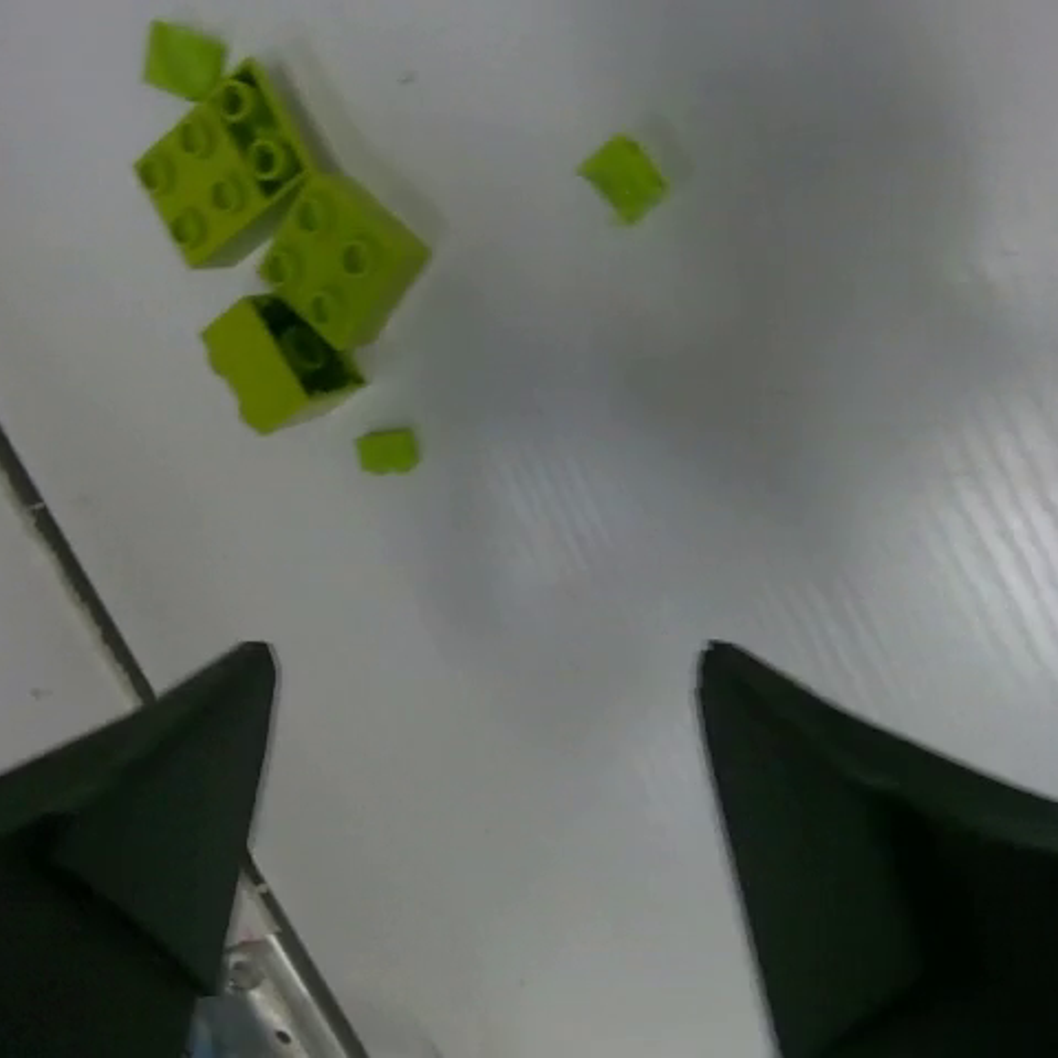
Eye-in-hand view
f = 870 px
The tiny lime brick near (624, 175) has a width of 1.8cm.
The tiny lime brick near (624, 175) has a depth from the camera of 19.3cm.
